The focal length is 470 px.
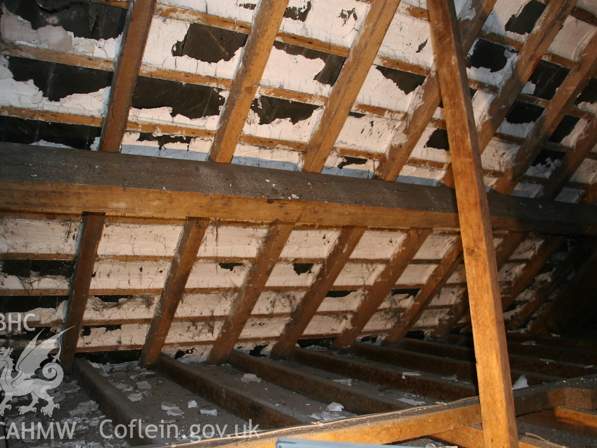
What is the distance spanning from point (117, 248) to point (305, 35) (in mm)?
1859

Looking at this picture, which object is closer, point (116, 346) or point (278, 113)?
point (278, 113)

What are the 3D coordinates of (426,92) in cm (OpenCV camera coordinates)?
(82, -84, 296)

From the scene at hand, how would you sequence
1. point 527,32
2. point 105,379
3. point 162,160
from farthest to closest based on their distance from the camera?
point 105,379
point 527,32
point 162,160

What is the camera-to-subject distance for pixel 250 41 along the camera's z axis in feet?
7.79

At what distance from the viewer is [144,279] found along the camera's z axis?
3.45 m

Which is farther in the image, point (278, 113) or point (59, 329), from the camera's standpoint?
point (59, 329)

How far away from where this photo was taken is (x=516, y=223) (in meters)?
3.55

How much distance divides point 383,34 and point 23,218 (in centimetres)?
237

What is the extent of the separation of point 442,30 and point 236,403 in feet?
8.12

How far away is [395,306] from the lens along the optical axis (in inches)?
182

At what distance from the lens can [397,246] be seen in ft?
13.1

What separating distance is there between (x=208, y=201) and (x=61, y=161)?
71 centimetres

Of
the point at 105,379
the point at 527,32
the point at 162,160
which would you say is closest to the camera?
the point at 162,160

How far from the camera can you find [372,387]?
3.89 metres

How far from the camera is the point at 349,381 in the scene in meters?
3.98

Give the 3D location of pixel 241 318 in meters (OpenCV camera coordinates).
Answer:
(-0.47, 0.78, 3.87)

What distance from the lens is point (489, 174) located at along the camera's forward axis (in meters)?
3.64

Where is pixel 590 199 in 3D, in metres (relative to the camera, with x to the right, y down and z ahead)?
(2.64, -0.22, 4.16)

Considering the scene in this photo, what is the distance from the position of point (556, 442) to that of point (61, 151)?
2.84m

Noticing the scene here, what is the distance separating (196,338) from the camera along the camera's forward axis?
4046 mm

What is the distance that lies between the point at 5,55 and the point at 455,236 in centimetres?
351

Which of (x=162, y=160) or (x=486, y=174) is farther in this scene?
(x=486, y=174)
